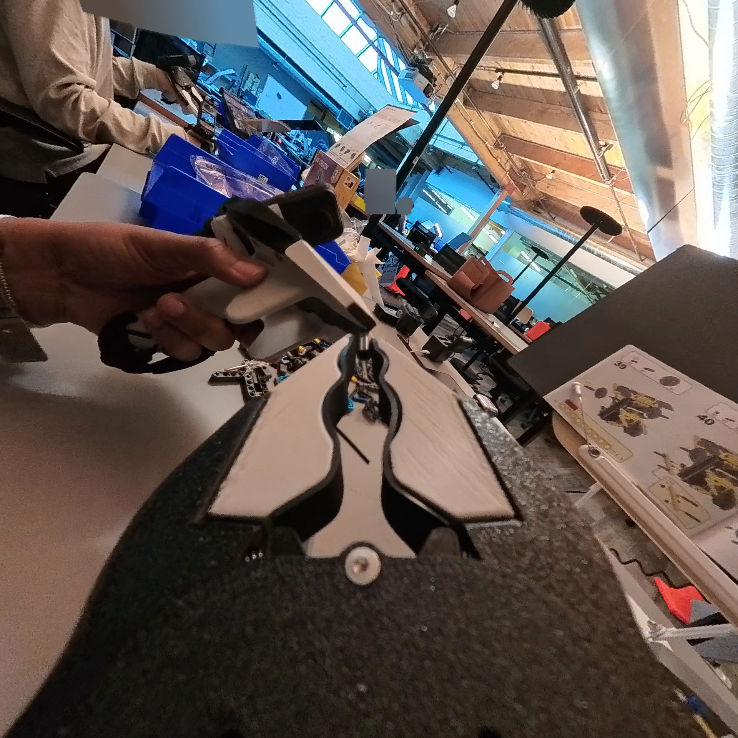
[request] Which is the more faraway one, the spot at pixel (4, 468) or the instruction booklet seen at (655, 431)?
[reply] instruction booklet seen at (655, 431)
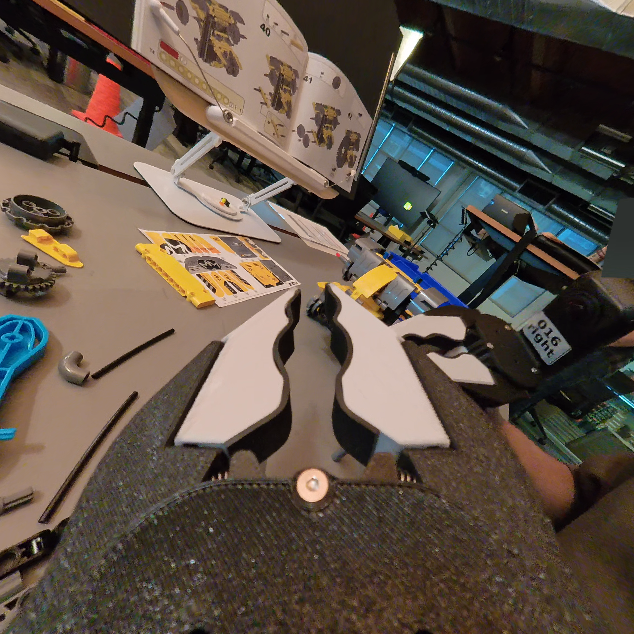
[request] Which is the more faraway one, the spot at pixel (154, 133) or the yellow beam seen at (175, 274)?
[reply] spot at pixel (154, 133)
